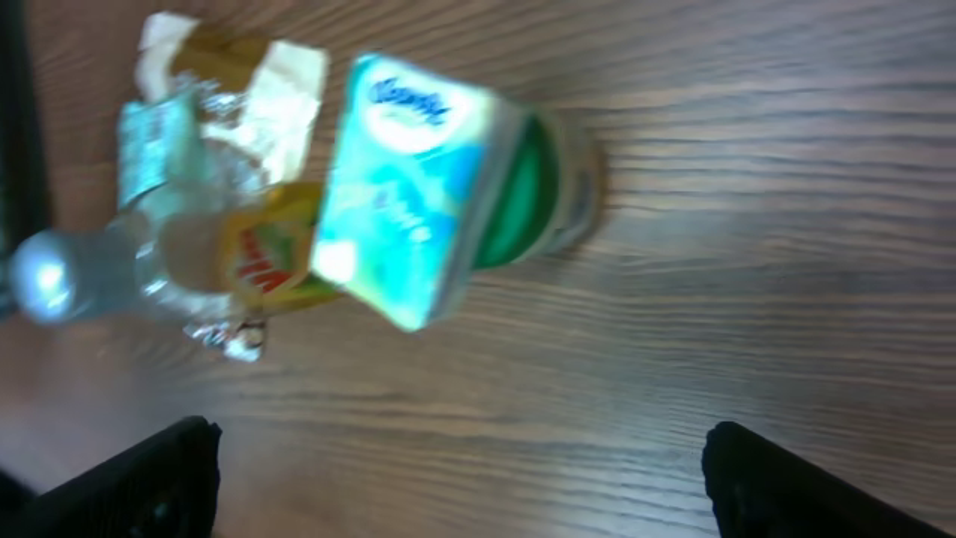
Does the direction the gripper faces take it within 3 centimetres of the teal packet located at x=433, y=129? Write 1 for yes and 0 for no.
0
Determine the axial distance between the fingertips and the teal packet located at x=433, y=129. (Unit: centimetres) Tell me briefly.
About 6.7 centimetres.
